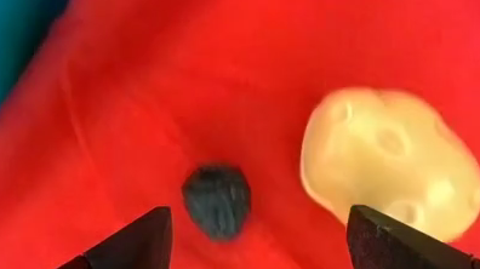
**Question:** Which direction, right or left, gets the tan potato over to the small dark berry?
(a) left
(b) right
**Answer:** (a)

**Question:** In the camera frame, which vertical direction should the end effector take to avoid the tan potato: down or up?
(a) up
(b) down
**Answer:** (b)

